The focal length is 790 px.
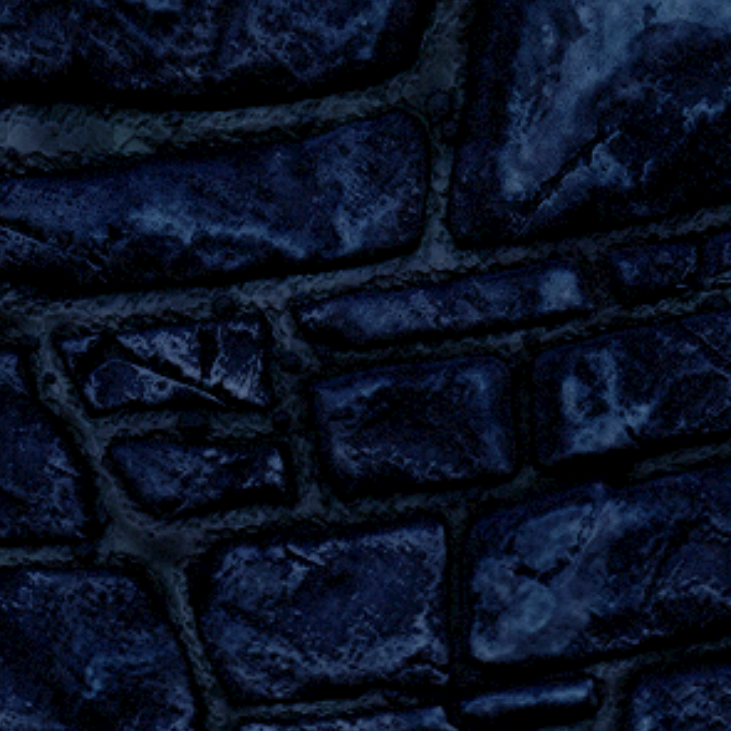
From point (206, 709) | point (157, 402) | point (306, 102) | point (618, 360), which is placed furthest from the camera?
point (206, 709)

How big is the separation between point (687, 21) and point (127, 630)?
212cm

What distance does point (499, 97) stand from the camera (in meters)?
1.95

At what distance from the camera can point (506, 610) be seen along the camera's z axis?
2368 mm

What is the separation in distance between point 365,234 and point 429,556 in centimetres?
93

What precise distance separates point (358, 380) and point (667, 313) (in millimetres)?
789

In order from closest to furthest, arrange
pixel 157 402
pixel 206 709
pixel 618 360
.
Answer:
pixel 157 402 < pixel 618 360 < pixel 206 709

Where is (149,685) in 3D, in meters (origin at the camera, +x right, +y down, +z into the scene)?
(-0.66, 0.98, 2.30)

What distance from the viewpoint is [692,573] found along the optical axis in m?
2.40

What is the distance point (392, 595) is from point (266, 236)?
43.0 inches

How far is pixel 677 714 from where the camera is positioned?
2.54m

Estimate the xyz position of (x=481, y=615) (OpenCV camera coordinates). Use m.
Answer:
(0.32, 0.73, 2.36)

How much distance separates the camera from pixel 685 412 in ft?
7.39

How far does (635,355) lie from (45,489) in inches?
63.3

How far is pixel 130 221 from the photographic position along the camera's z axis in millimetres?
1911

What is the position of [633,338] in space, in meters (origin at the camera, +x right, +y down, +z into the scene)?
(0.66, -0.06, 2.17)

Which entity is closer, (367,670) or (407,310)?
(407,310)

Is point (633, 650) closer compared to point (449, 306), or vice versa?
point (449, 306)

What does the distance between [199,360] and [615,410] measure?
1.10 metres

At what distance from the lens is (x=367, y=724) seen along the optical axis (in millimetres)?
2433

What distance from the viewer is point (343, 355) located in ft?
6.83

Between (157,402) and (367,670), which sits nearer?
(157,402)

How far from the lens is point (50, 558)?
7.03 feet
